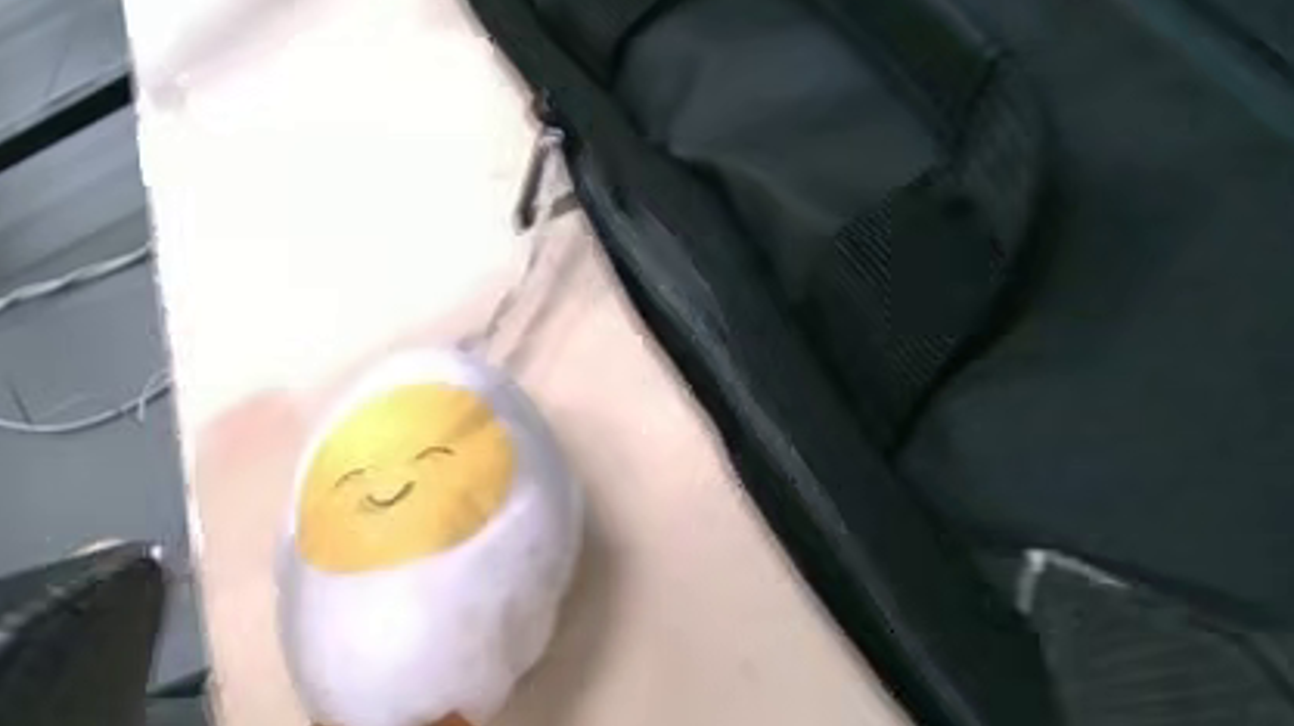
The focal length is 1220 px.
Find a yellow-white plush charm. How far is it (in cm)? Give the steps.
Position in the image: (435, 528)
Endpoints: (280, 628), (553, 628)
Span in the image = 553 - 280 = 273 px
True span ≈ 5.2 cm
Distance = focal length * true span / span in the image = 1220 * 5.2 / 273 = 23.2 cm
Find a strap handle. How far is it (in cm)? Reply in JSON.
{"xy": [910, 274], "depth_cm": 20.4}
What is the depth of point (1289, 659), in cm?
7.2
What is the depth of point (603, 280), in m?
0.302
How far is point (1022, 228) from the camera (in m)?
0.198
